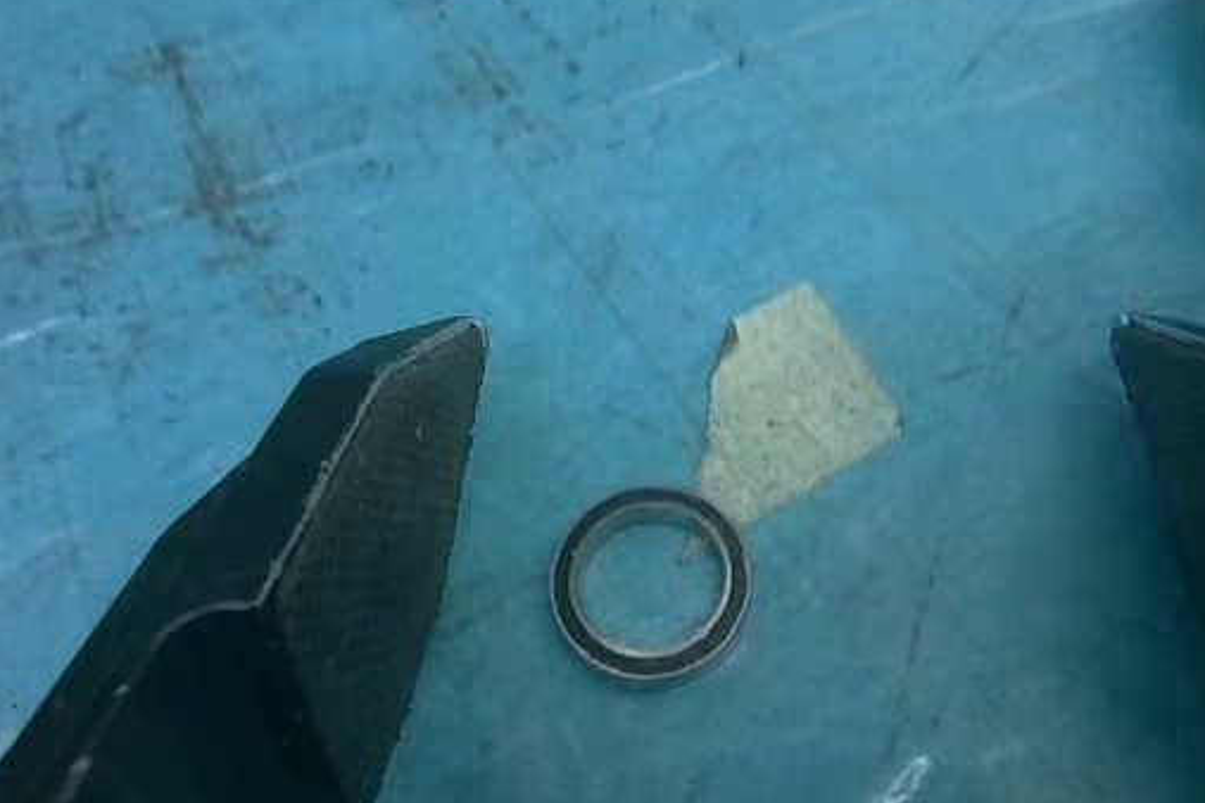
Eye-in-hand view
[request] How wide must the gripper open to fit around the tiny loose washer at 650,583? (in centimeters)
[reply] 2.0 centimeters
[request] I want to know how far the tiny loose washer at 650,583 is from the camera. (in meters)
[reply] 0.098 meters
